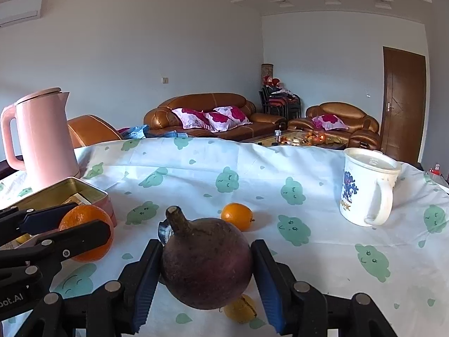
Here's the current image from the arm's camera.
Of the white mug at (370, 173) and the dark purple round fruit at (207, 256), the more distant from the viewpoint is the white mug.
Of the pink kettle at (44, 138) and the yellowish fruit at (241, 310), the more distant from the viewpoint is the pink kettle.
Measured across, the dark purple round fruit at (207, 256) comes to 44 millimeters.
